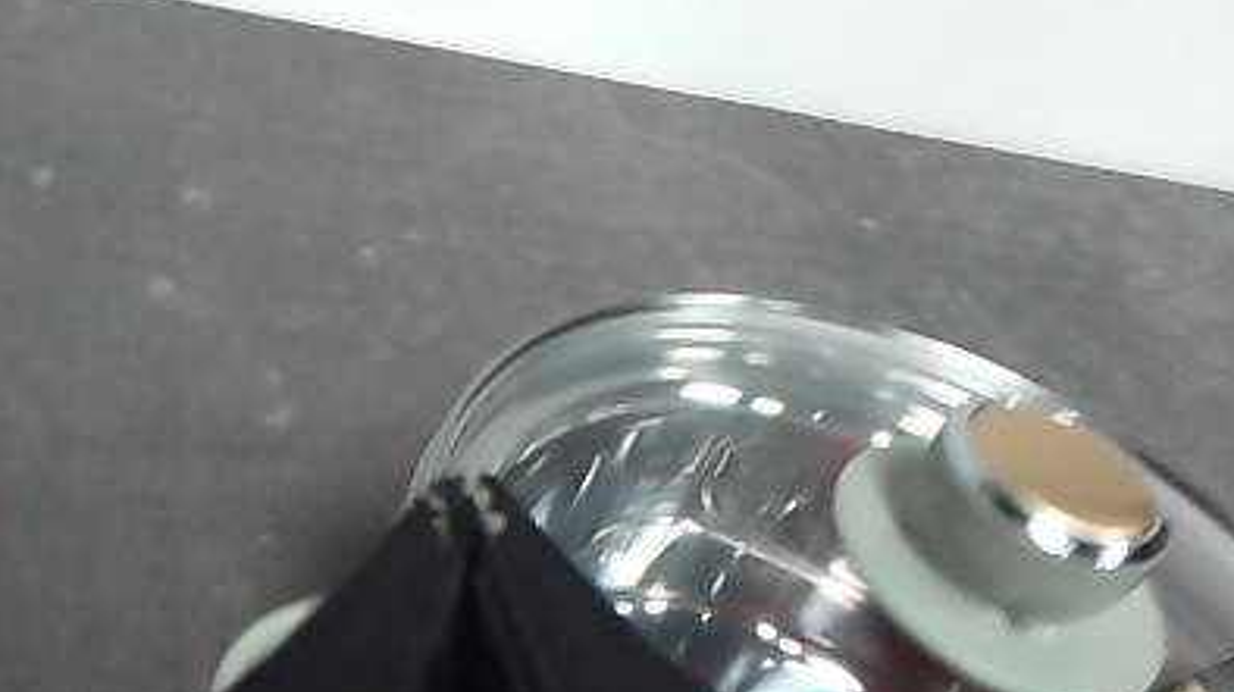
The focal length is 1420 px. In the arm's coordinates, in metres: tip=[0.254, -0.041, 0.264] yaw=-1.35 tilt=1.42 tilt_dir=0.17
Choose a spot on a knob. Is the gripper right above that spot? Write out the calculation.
Knob: pixel (1044, 502)
Where the gripper would land: below the image
Gap right in the image ≈ 0.130 m
Gap up in the image ≈ 0.116 m
Image right, in the arm's axes = (cos(yaw), sin(yaw)) = (cos(-1.35), sin(-1.35)) = (0.219, -0.976)
Image up, in the arm's axes = (-sin(yaw), cos(yaw)) = (0.976, 0.219)
Move = gap right · image right + gap up · image up = 0.130 · (0.219, -0.976) + 0.116 · (0.976, 0.219) = (0.142, -0.101) m
Target = tip + move = (0.254, -0.041) + (0.142, -0.101) = (0.396, -0.142) m
Length of the move = √(0.142² + (-0.101)²) = 0.174 m
Lined up (within 0.02 m)? 0.174 ≥ 0.02, so no
